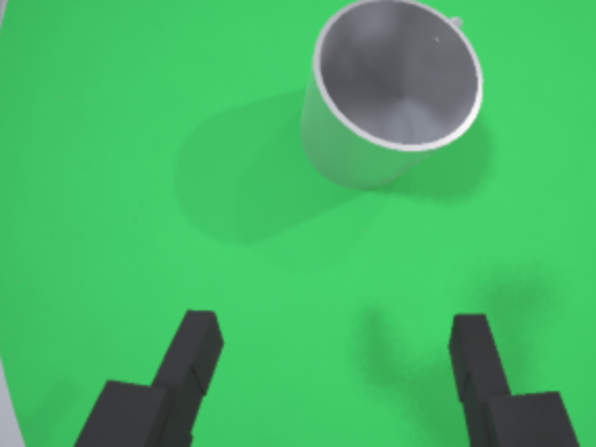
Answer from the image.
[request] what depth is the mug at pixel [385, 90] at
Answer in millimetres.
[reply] around 302 mm
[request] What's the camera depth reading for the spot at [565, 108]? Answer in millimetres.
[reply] around 316 mm
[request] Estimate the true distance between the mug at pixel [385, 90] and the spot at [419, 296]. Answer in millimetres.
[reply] around 165 mm
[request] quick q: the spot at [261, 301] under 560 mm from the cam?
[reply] yes
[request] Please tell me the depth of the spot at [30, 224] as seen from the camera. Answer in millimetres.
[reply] around 283 mm
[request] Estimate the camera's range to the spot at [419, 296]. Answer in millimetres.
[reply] around 293 mm
